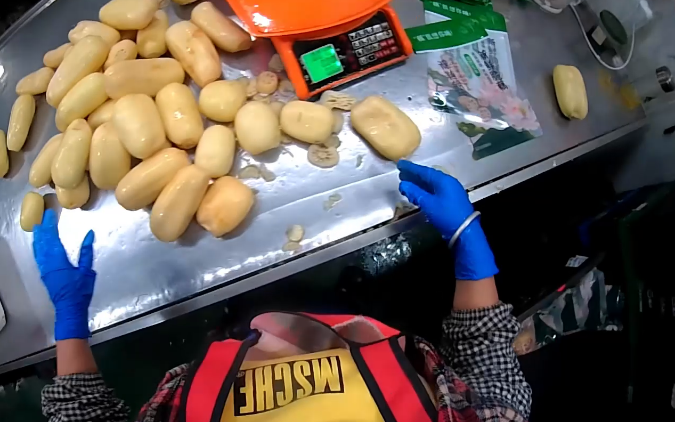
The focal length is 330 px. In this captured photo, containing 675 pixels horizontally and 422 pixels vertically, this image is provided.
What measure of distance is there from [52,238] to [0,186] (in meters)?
0.531

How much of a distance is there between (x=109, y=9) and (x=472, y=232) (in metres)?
0.791

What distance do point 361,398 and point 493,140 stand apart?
21.64 inches

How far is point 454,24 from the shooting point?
61.1 cm

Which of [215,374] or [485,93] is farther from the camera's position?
[485,93]

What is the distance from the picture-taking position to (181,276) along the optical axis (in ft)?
1.758

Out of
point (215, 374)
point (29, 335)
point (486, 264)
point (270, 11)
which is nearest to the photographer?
point (215, 374)

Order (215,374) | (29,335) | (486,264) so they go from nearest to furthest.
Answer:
(215,374) → (486,264) → (29,335)

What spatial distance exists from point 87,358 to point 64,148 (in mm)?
360

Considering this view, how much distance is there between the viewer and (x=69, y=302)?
0.311 metres

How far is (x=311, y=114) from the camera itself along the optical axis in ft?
1.687

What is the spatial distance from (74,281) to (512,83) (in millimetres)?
851

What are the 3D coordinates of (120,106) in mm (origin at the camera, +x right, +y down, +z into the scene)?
(-346, -187, 437)

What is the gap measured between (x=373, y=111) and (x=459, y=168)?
189mm

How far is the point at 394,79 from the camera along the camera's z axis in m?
0.589

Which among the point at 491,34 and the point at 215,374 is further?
the point at 491,34

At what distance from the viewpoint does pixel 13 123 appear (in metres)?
0.488

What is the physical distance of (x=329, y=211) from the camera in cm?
55.1

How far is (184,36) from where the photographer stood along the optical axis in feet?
1.686

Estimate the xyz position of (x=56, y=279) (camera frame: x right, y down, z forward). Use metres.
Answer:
(-0.371, 0.082, 0.311)

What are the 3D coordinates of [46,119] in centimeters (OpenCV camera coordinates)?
(-72.1, -27.0, 56.9)

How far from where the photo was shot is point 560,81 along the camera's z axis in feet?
1.879

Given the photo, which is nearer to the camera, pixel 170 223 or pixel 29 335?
pixel 170 223
